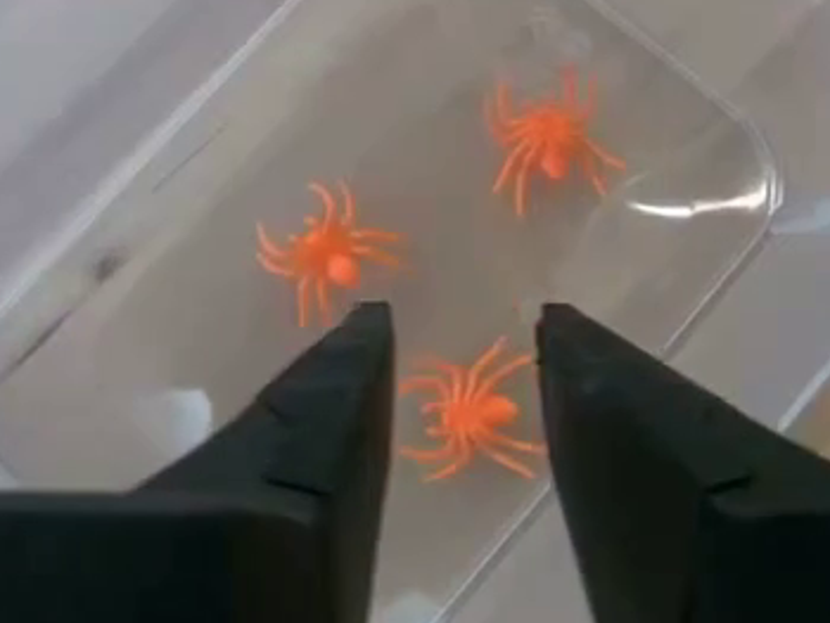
Horizontally, the thin orange spider located at column 316, row 261 falls on this side of the gripper in the photo: left
In the image, the thin orange spider located at column 316, row 261 is, relative to the tiny orange trinket located at column 544, row 133, on the left.
Vertical direction of the tiny orange trinket located at column 544, row 133 from the thin orange spider located at column 316, row 261 in the frame: up
